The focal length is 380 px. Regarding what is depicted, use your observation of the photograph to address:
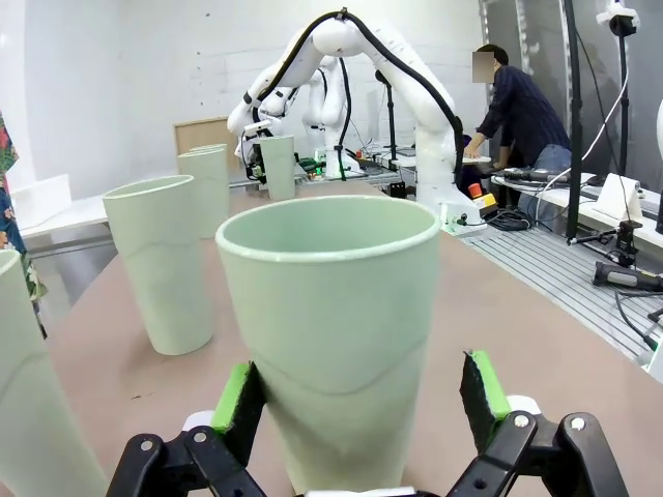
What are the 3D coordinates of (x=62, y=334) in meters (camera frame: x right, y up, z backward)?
(-0.333, -0.098, -0.373)

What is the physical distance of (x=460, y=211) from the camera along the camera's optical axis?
39.68 inches

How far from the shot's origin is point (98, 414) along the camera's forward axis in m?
0.250

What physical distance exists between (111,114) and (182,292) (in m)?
3.178

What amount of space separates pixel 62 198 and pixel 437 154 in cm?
149.9

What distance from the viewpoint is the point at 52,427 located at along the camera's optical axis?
0.141 metres

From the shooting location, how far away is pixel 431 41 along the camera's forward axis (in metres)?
3.533

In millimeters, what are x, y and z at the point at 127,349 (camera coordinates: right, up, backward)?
(-214, -98, -345)

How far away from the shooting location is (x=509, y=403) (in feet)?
0.326

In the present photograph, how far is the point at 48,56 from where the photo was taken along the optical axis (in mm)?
1511

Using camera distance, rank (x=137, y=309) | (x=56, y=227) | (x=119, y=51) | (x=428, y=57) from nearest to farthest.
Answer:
(x=137, y=309)
(x=56, y=227)
(x=119, y=51)
(x=428, y=57)

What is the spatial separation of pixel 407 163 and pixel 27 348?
2.326m

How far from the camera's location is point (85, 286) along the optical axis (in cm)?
198.9

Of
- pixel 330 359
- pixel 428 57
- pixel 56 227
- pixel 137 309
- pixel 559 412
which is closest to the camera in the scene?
pixel 330 359

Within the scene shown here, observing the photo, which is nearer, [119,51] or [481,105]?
[119,51]

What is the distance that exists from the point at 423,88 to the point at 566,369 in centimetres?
80.9

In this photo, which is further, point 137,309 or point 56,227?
point 56,227

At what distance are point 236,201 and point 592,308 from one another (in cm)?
86.8

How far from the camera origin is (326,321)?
0.368ft

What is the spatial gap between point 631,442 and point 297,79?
43.54 inches

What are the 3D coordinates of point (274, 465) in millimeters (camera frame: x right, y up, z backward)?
(-38, -134, -213)

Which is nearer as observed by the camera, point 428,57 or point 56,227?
point 56,227

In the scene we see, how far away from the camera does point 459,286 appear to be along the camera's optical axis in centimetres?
43.6
